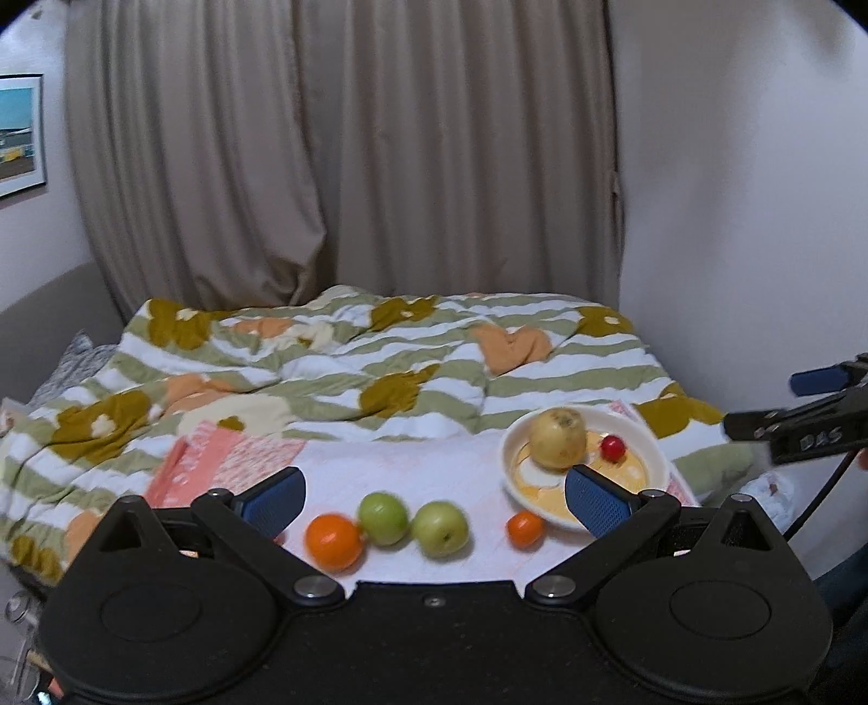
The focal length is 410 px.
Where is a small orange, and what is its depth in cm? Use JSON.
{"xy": [332, 539], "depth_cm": 34.7}
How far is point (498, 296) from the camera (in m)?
1.433
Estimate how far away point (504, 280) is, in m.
1.564
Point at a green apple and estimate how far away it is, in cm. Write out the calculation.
Location: (441, 530)
Edge pixels: (416, 540), (465, 515)
Span in pixels = √((465 − 416)² + (540 − 515)²) = 55 px
Actual span ≈ 5.1 cm
Distance = focal length × actual span ÷ span in pixels = 410 × 5.1 ÷ 55 = 38.0 cm
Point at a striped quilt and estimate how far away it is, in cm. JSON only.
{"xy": [348, 365], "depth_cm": 103.1}
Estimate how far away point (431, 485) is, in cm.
45.2
